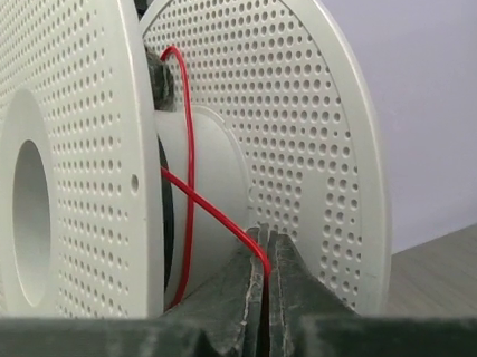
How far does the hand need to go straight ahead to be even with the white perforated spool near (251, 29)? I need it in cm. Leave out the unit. 6.8
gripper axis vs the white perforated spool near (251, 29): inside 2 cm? No.
